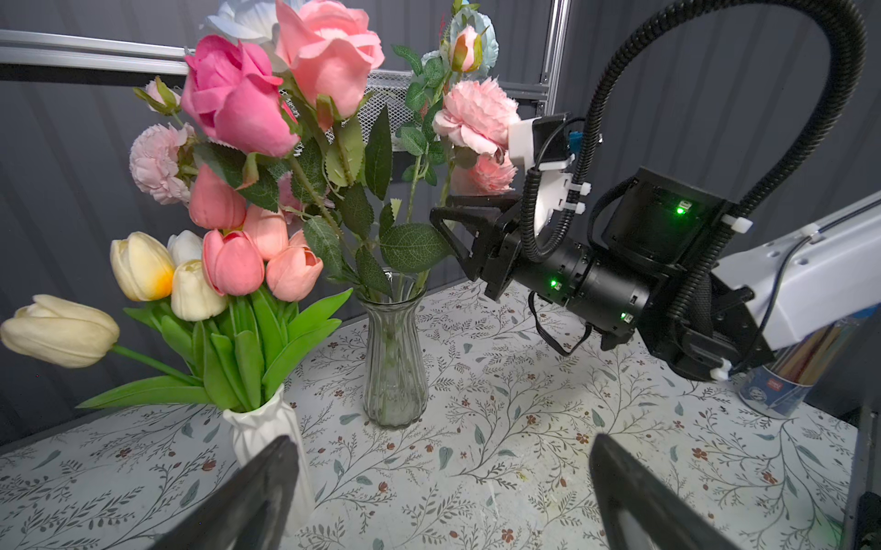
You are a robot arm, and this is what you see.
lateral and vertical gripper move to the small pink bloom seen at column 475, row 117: 28 mm right, 82 mm up
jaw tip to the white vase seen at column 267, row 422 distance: 262 mm
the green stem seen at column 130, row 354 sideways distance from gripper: 211 mm left
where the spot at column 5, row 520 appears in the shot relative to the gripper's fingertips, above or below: below
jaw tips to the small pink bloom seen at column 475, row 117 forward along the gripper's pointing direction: 210 mm
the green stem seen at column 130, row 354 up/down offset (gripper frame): 52 mm down
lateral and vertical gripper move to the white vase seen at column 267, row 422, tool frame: 161 mm left, 157 mm down
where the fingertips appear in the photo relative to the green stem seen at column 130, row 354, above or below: below
